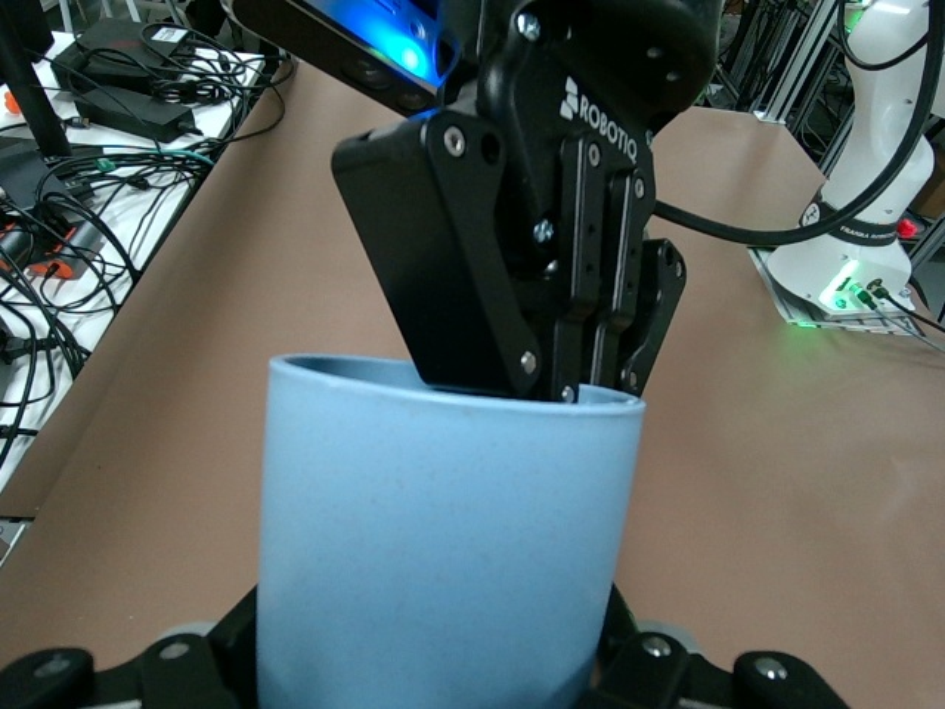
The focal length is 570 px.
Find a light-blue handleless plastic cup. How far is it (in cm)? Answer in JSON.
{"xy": [445, 528], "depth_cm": 8.9}
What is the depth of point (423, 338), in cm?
13.9
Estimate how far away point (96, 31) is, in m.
1.190
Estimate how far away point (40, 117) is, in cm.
83.3
